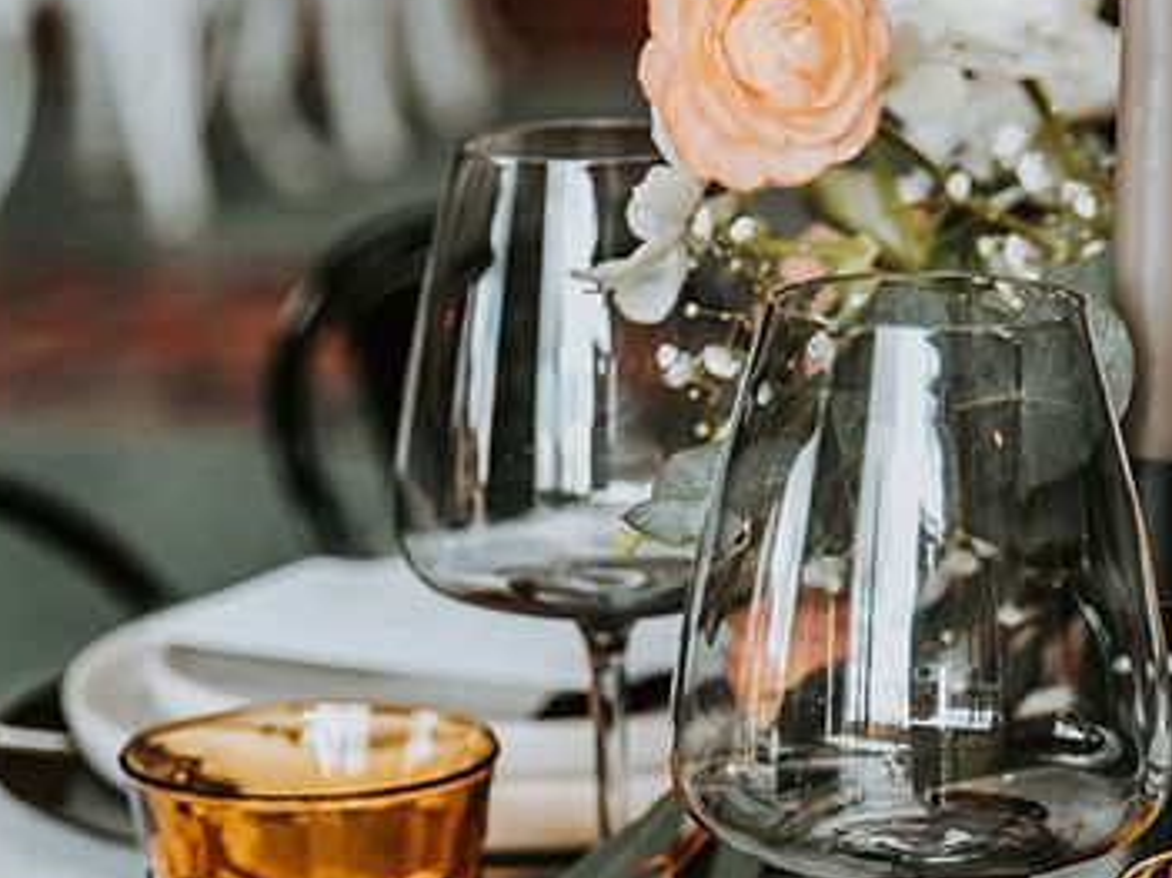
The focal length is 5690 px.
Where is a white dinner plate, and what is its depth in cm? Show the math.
Location: (218, 682)
Opposite edges: (65, 669), (666, 789)
Apparent size = √((666 - 65)² + (789 - 669)²) = 613 px
Actual size ≈ 17.8 cm
Distance = focal length · actual size / apparent size = 5690 · 17.8 / 613 = 165.2 cm
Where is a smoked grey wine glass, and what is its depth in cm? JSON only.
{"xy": [923, 669], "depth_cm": 114.2}
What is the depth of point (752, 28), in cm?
131.4
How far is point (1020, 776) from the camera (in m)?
1.15
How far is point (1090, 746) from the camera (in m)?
1.16
